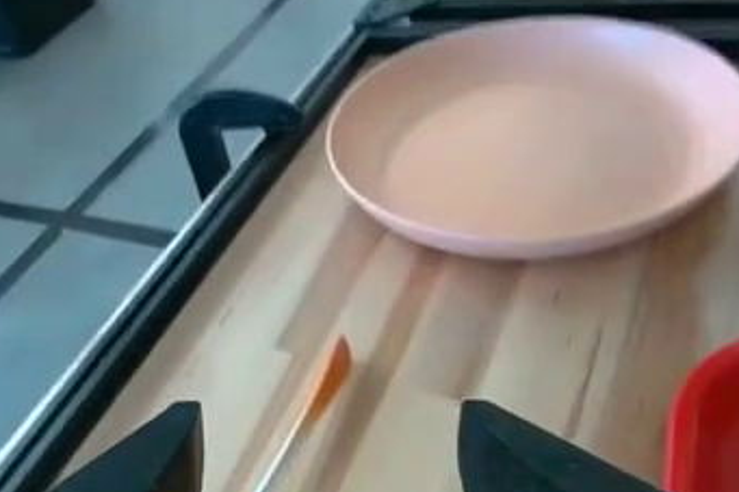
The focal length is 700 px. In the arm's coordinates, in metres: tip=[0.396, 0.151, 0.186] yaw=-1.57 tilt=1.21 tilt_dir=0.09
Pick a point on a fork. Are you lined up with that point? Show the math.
Fork: pixel (321, 386)
Going straight down, the gripper lands: below the image
Error right in the image: about -0.028 m
Error up in the image: about 0.171 m
Image right, in the arm's axes = (cos(yaw), sin(yaw)) = (cos(-1.57), sin(-1.57)) = (0.001, -1.000)
Image up, in the arm's axes = (-sin(yaw), cos(yaw)) = (1.000, 0.001)
Move = error right * image right + error up * image up = -0.028 * (0.001, -1.000) + 0.171 * (1.000, 0.001) = (0.171, 0.028) m
Goal = tip + move = (0.396, 0.151) + (0.171, 0.028) = (0.567, 0.179) m
Length of the move = sqrt(0.171^2 + 0.028^2) = 0.173 m
Lined up (within 0.02 m)? 0.173 >= 0.02, so no
